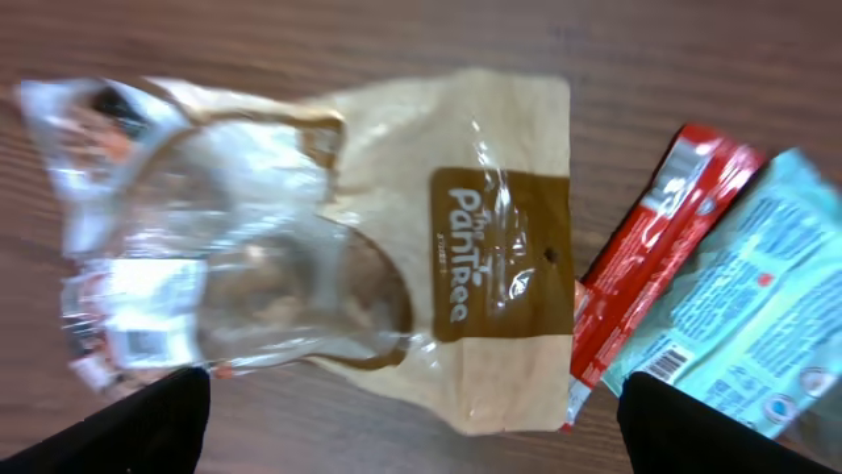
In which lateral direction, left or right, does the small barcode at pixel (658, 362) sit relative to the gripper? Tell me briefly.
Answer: Should be right.
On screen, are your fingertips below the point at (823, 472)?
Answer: No.
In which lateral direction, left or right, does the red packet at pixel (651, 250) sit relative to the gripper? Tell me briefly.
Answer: Should be right.
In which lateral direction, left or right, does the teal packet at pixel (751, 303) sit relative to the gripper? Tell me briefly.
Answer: Should be right.
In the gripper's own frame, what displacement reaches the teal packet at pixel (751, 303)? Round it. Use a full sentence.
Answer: Shift 14 centimetres to the right, 3 centimetres down and 8 centimetres forward.
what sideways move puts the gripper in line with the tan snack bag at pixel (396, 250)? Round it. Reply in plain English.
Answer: For the tan snack bag at pixel (396, 250): 1 centimetre to the left.
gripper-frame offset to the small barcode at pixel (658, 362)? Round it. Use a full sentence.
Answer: Move the gripper 11 centimetres to the right, 6 centimetres down and 8 centimetres forward.
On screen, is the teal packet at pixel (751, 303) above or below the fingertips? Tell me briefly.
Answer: The teal packet at pixel (751, 303) appears above the fingertips in the image.
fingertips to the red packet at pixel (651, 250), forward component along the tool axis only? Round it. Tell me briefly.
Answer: Roughly 10 centimetres ahead of the tips.
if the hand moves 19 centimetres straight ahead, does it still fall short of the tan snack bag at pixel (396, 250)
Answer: No
